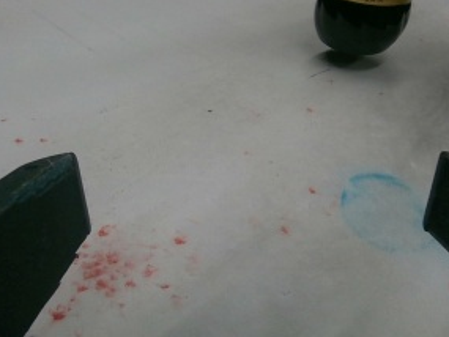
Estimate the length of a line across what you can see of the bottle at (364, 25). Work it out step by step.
Actual size ≈ 6.2 cm
Endpoints: (315, 25), (404, 25)
Apparent size = 404 - 315 = 89 px
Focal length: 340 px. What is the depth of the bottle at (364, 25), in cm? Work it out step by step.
Depth = focal length × actual size / apparent size = 340 × 6.2 / 89 = 23.7 cm
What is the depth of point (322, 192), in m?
0.170
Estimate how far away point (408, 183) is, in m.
0.178
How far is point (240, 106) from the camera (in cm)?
21.8
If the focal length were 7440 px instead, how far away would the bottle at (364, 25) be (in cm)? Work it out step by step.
Depth = focal length × actual size / apparent size = 7440 × 6.2 / 89 = 518.3 cm
